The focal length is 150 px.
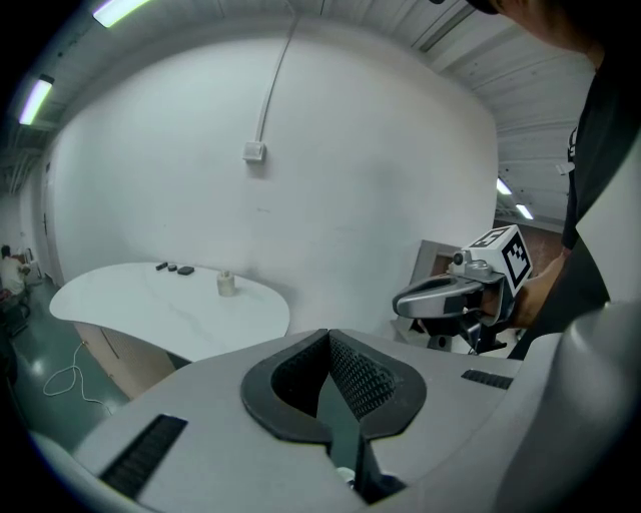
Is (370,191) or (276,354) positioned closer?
(276,354)

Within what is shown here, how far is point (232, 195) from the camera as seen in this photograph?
0.643 metres

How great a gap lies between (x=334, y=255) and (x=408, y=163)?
0.685 meters

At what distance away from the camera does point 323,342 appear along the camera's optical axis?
95 mm

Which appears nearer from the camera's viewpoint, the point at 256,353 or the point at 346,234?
the point at 256,353

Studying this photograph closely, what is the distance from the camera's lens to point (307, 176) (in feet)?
2.213

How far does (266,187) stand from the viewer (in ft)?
2.166

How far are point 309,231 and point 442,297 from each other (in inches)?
26.02

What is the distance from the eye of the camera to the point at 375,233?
0.807 meters

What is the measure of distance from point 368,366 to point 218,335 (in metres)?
0.450

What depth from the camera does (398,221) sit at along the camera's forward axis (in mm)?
809

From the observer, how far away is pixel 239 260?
734 mm

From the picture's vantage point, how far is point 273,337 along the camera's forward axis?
38.8cm

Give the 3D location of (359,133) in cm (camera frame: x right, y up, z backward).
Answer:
(18.6, 63.0, -64.1)

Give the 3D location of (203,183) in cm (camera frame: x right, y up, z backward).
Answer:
(-59.4, 36.3, -59.9)

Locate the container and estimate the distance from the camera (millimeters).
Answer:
(227,283), 515 millimeters

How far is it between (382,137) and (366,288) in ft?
2.849
